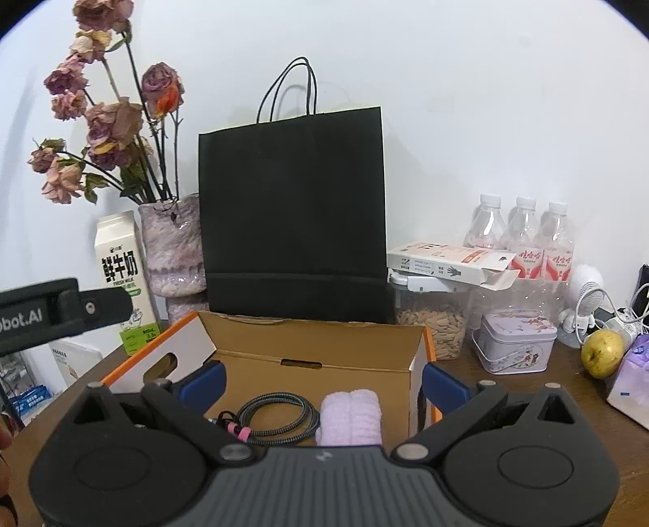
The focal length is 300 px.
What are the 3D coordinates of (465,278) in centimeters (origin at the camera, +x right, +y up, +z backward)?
(15.7, 1.6, -31.3)

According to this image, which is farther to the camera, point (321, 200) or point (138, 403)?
point (321, 200)

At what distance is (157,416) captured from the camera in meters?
0.070

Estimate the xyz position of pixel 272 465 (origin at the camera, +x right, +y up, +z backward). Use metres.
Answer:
(-0.010, -0.034, -0.051)

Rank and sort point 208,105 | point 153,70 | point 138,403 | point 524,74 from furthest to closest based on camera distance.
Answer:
point 208,105, point 524,74, point 153,70, point 138,403

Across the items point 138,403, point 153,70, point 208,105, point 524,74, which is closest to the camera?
point 138,403

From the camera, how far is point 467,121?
362 mm

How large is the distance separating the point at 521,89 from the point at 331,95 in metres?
0.308

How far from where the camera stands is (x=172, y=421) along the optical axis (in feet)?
0.210

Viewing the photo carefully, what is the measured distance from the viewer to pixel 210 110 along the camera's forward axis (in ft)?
1.401

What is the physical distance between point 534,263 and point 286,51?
50.9 cm

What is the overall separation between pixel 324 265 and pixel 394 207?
0.516ft

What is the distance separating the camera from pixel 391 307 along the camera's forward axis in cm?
37.8

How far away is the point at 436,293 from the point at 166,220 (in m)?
0.381

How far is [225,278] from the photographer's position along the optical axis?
0.405 meters

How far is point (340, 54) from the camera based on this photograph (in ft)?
1.177

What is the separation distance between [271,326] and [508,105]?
19.36 inches

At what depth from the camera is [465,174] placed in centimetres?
39.3

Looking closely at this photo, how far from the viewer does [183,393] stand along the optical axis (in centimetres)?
9.0

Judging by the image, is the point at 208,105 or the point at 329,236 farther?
the point at 208,105

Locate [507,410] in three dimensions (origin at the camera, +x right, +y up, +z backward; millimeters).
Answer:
(55, -36, -74)

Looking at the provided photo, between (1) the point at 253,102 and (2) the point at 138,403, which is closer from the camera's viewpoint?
(2) the point at 138,403

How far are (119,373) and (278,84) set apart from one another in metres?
0.468
